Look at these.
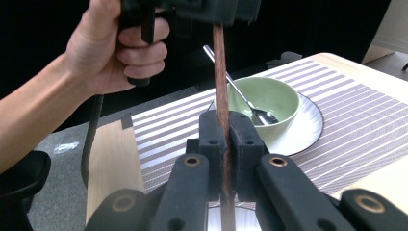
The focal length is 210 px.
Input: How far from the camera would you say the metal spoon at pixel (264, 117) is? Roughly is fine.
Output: Around 32 centimeters.
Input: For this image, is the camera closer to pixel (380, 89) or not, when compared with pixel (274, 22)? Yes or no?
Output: Yes.
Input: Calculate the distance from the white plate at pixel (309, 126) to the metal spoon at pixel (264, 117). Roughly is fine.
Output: Around 7 centimeters.
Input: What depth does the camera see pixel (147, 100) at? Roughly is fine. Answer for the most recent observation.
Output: Around 141 centimeters.
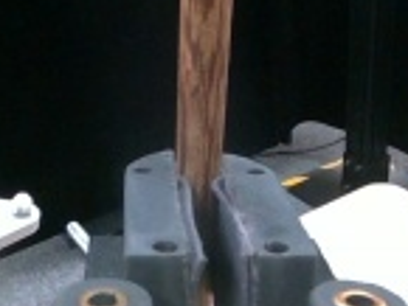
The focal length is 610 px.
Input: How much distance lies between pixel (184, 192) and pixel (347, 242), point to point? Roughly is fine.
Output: Around 50 centimeters.
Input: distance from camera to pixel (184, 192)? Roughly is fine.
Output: Around 10 centimeters.
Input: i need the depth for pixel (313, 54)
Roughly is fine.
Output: Around 175 centimeters.
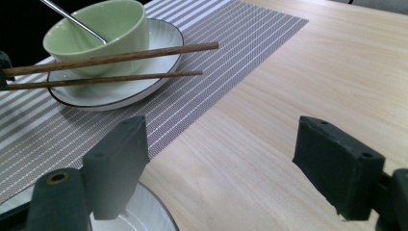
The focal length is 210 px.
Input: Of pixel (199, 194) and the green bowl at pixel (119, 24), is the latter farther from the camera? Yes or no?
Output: Yes.
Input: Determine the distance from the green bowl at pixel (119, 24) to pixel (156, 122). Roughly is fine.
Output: Around 16 centimeters.
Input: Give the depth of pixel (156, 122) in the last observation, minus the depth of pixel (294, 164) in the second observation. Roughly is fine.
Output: -160 centimeters.
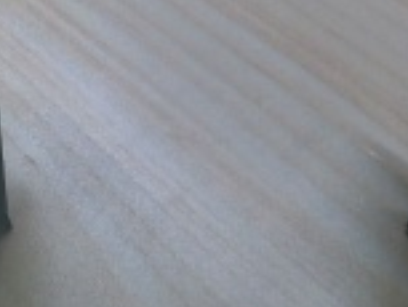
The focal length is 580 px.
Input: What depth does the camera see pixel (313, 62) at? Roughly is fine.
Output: Around 12 centimeters.
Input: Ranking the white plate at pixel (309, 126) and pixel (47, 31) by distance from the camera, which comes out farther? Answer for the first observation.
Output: Pixel (47, 31).
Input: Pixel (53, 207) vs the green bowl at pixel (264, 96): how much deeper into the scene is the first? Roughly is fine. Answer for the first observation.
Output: Around 68 centimeters.
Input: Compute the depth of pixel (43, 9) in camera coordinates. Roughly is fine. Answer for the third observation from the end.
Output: Around 120 centimeters.
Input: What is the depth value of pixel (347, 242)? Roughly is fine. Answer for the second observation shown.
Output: Around 57 centimeters.
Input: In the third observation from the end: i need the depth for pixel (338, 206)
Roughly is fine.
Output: Around 62 centimeters.
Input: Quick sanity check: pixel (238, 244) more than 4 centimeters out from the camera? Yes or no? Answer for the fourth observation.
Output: Yes.
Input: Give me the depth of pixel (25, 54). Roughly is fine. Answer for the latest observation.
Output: Around 12 centimeters.
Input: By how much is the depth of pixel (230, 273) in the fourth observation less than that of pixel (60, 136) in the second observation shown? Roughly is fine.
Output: 124 centimeters.
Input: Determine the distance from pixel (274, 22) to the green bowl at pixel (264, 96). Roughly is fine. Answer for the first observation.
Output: Around 132 centimeters.
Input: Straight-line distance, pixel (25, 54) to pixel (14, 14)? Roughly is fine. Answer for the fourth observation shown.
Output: Around 1 centimeter.
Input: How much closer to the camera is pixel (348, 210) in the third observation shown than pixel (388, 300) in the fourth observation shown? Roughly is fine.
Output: 4 centimeters.
